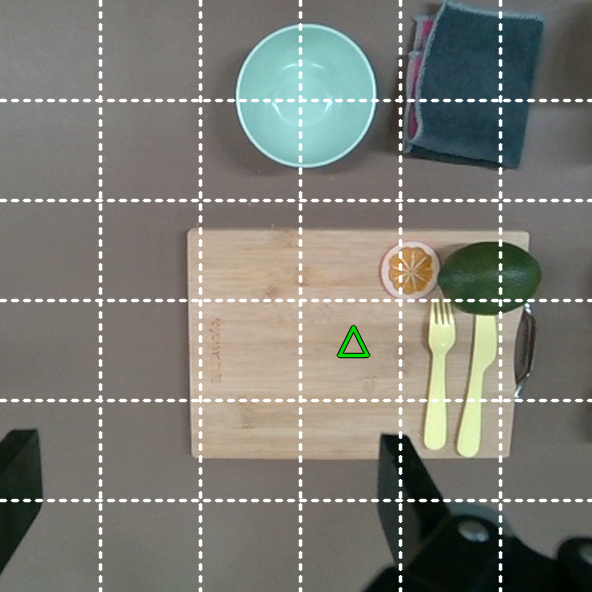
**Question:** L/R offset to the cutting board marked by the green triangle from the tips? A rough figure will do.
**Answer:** 5 inches to the right

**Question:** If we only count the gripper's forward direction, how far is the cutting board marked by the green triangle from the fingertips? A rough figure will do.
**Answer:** 16 inches

